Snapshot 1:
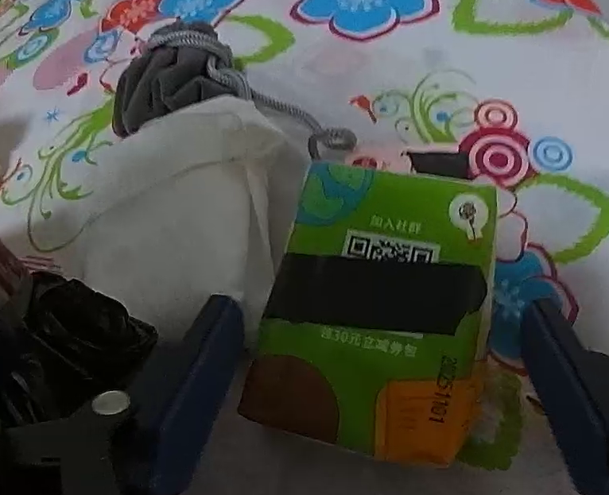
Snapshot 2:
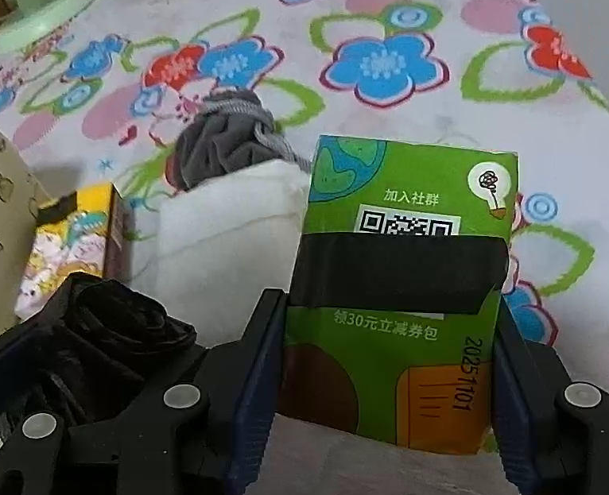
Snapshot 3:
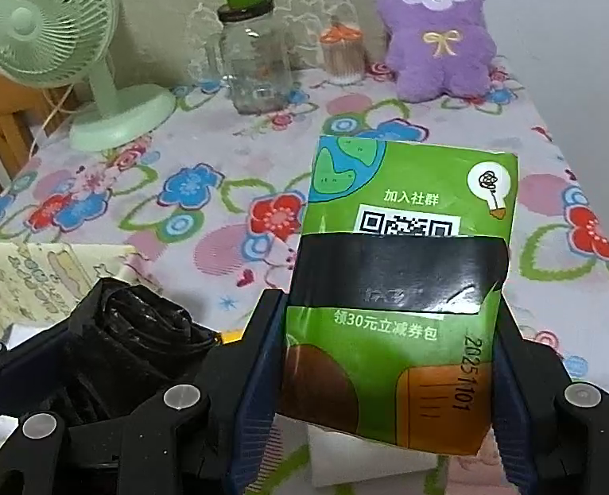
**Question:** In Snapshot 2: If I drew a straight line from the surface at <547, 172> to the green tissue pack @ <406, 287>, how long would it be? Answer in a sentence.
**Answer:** I'd say 5.9 in.

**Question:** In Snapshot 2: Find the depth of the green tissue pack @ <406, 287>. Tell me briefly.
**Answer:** Maybe 4.1 in.

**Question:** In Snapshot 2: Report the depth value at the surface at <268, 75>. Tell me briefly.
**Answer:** 12.5 in from the camera.

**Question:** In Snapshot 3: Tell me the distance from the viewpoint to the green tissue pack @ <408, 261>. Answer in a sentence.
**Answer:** Its depth is about 4.2 in.

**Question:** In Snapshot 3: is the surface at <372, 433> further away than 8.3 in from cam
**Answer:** No.

